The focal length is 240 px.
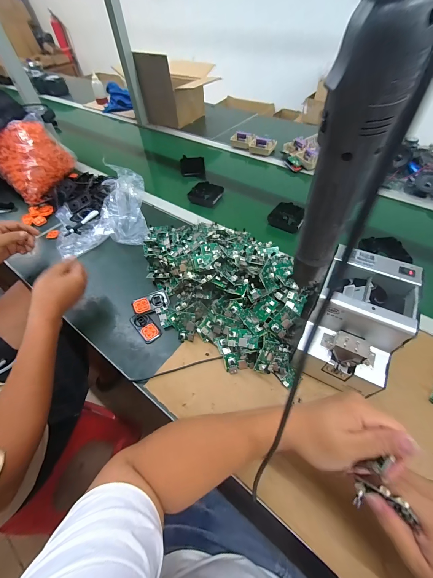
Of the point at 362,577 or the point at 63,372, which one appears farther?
the point at 63,372

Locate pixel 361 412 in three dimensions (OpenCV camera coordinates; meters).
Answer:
(0.145, 0.123, 0.239)

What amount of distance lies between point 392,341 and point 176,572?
0.470m

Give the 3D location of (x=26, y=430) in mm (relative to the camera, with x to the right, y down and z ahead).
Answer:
(-280, 208, 351)

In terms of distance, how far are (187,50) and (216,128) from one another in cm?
69.9

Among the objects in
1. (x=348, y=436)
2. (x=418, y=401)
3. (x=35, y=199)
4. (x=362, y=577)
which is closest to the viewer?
(x=348, y=436)

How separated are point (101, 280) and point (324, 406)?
0.529m

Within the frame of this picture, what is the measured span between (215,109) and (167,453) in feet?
4.956

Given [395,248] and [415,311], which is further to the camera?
[395,248]

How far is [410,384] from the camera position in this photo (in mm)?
394

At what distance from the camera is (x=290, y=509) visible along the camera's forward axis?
31.3cm

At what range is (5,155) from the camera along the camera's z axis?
2.321 feet

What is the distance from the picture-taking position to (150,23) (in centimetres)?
143.3

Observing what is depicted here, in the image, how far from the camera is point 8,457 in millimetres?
321

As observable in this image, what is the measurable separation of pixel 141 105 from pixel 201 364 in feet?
4.107

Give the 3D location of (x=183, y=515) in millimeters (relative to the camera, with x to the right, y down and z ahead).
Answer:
(-59, 410, 432)

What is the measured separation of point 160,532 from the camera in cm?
25.4

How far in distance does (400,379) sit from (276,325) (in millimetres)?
216

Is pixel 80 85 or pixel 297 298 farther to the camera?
pixel 80 85

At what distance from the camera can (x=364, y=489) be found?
0.244 metres

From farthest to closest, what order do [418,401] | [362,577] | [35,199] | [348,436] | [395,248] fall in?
[35,199]
[395,248]
[418,401]
[362,577]
[348,436]

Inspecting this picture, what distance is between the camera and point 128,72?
40.54 inches

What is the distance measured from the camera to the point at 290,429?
10.62 inches
